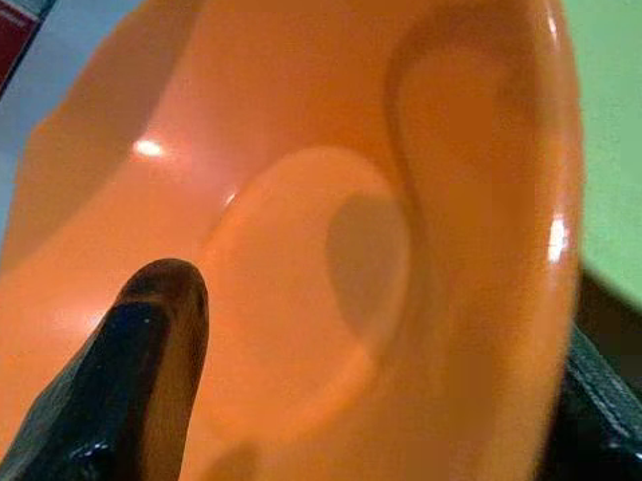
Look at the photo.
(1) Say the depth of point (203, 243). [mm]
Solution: Its depth is about 192 millimetres.
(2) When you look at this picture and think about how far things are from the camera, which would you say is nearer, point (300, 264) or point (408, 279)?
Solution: Pretty sure it's point (408, 279).
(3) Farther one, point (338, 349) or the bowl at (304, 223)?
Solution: It's the bowl at (304, 223).
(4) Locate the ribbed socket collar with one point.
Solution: No ribbed socket collar in view, so I can't say.
